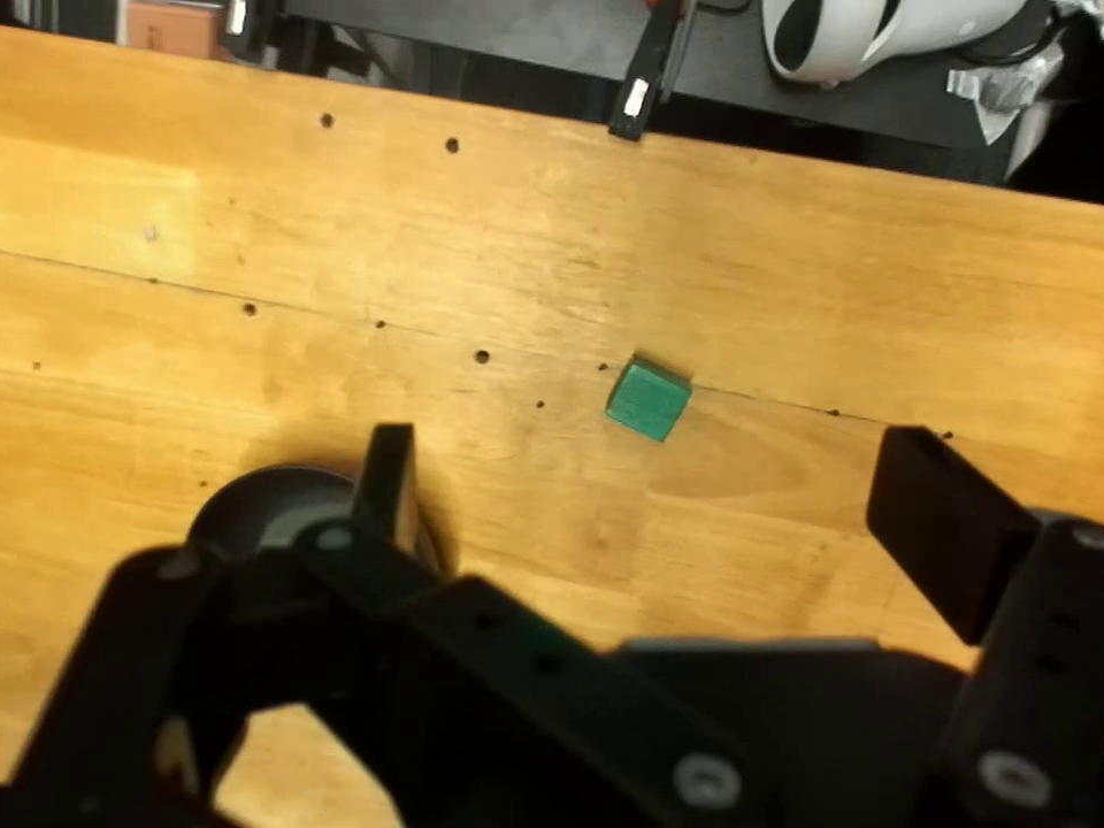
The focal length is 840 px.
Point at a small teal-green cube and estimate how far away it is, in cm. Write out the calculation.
Location: (653, 392)
Edges: (617, 383), (679, 414)
Size in the image = √((679 − 617)² + (414 − 383)²) = 69 px
Physical size ≈ 4.1 cm
Distance = focal length × physical size ÷ size in the image = 840 × 4.1 ÷ 69 = 49.9 cm
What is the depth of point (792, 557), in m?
0.535
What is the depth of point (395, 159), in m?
0.516
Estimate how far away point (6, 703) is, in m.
0.680
